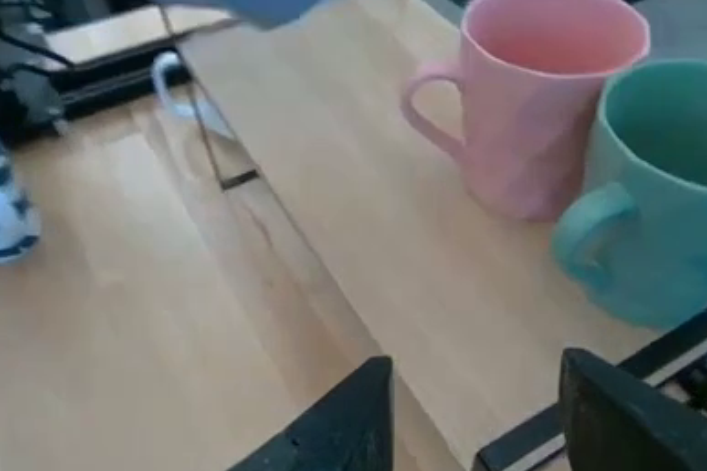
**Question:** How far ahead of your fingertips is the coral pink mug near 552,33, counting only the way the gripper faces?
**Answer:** Something like 0.236 m.

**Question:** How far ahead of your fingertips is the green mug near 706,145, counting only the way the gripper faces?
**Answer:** Something like 0.176 m.

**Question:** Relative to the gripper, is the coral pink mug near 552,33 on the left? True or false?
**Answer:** false

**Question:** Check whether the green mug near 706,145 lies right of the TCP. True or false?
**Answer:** true

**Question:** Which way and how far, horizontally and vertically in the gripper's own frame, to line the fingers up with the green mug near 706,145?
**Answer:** Move 0.119 m to the right and 0.022 m up.

